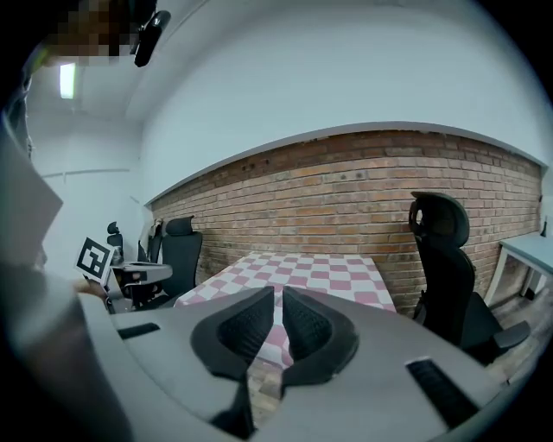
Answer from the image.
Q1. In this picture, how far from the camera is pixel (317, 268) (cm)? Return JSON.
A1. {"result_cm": 62.3}

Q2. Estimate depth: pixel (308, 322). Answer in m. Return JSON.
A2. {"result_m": 0.071}

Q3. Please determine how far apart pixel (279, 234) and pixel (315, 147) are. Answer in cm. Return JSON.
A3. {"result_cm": 58.5}

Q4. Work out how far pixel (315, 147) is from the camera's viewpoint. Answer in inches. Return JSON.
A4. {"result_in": 26.6}

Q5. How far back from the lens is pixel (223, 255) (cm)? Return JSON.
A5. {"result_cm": 113.9}

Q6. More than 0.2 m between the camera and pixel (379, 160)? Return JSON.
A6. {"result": true}

